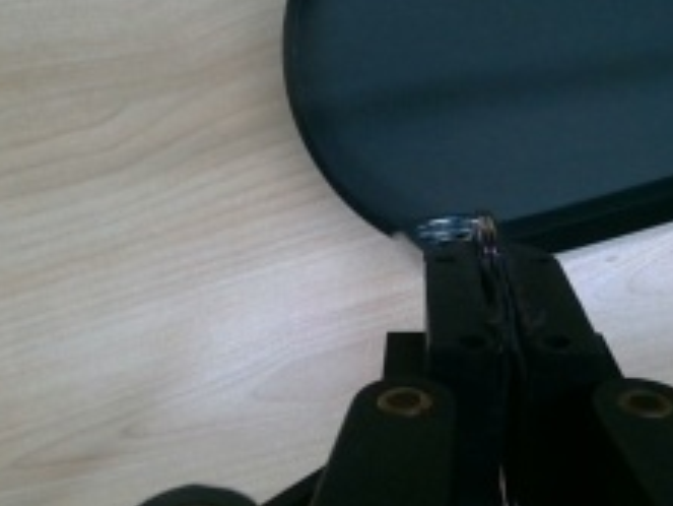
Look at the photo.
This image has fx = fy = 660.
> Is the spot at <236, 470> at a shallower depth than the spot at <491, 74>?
no
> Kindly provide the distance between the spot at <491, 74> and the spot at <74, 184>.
17.2 centimeters
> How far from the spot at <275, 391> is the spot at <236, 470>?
4.3 centimeters
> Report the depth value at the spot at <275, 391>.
29.6 centimeters
